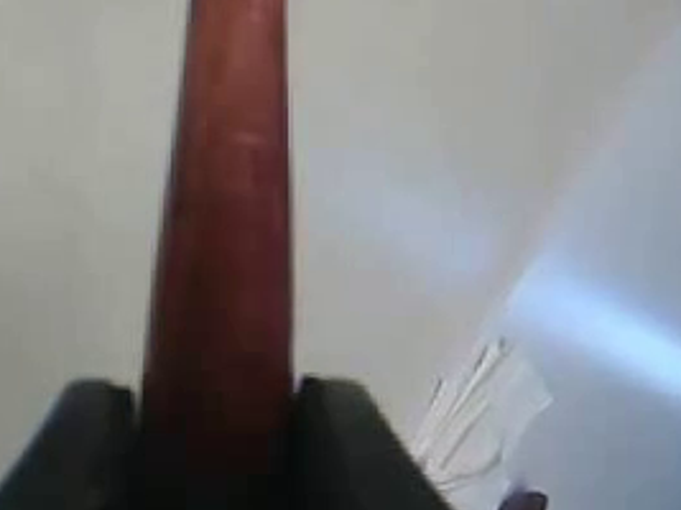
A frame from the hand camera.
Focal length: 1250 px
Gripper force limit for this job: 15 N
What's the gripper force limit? The gripper force limit is 15 N.
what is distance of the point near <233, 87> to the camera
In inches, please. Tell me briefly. Looks like 4.1 inches.
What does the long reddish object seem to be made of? It looks like wood or smooth plastic, but the blur makes it hard to be sure.
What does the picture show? It shows a blurry close-up of a long reddish-brown object at a dark gripper, with pale surfaces behind it.
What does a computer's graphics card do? It processes and produces the images shown on the display.
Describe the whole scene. A long, reddish-brown object rises from between dark gripper fingers at the bottom left and runs up past the top edge. Behind it are a pale, plain surface and a bluish-grey area with a bright streak of light on the right. Near the bottom right is a whitish item with thin, light strips, and a small dark object sits at the bottom edge.
